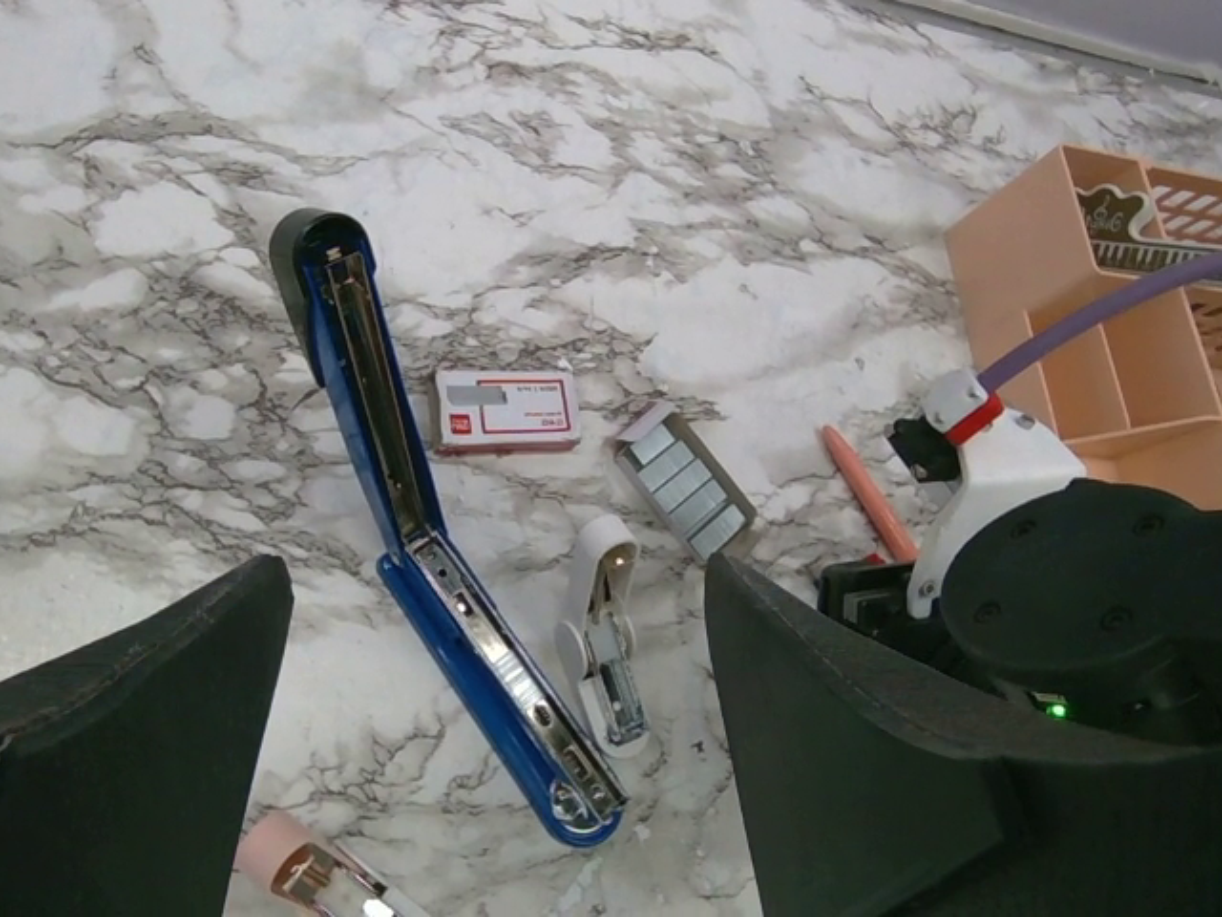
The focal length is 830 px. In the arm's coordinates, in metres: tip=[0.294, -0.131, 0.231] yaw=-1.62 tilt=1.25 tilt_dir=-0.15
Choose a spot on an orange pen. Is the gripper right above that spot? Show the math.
Orange pen: at (894, 535)
Where the gripper would land: (355, 691)
Offset right in the image ≈ 0.276 m
Offset up in the image ≈ 0.086 m
Image right, in the arm's axes = (cos(yaw), sin(yaw)) = (cos(-1.62), sin(-1.62)) = (-0.049, -0.999)
Image up, in the arm's axes = (-sin(yaw), cos(yaw)) = (0.999, -0.049)
Move = offset right × image right + offset up × image up = 0.276 × (-0.049, -0.999) + 0.086 × (0.999, -0.049) = (0.072, -0.280) m
Goal = tip + move = (0.294, -0.131) + (0.072, -0.280) = (0.366, -0.411) m
Length of the move = √(0.072² + (-0.280)²) = 0.289 m
Lined up (within 0.02 m)? 0.289 ≥ 0.02, so no
